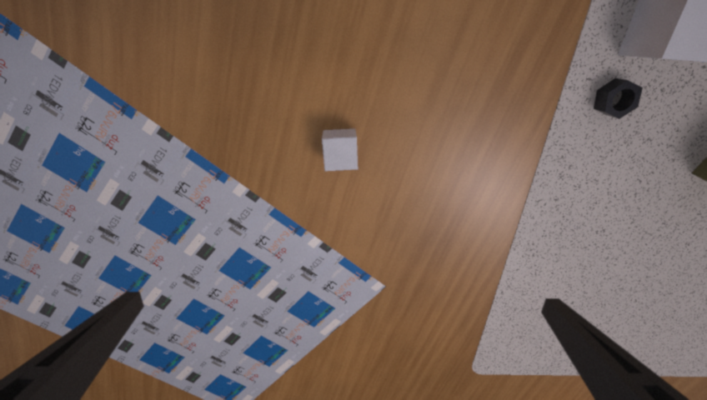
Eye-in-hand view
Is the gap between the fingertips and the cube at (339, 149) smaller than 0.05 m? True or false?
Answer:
False
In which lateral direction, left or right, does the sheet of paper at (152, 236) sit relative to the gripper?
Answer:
left
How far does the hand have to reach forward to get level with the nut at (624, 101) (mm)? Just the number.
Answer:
134
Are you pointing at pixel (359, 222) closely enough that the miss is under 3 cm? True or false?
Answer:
False
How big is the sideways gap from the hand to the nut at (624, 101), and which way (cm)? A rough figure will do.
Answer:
17 to the right
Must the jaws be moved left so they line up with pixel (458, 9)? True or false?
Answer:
False
